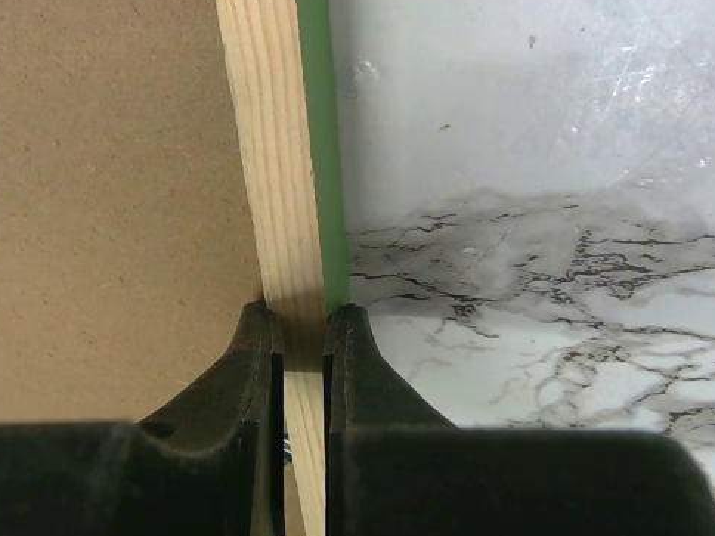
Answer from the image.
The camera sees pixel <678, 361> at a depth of 14.5 cm.
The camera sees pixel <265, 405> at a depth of 8.6 cm.
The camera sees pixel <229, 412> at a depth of 8.0 cm.
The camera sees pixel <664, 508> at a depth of 3.2 cm.
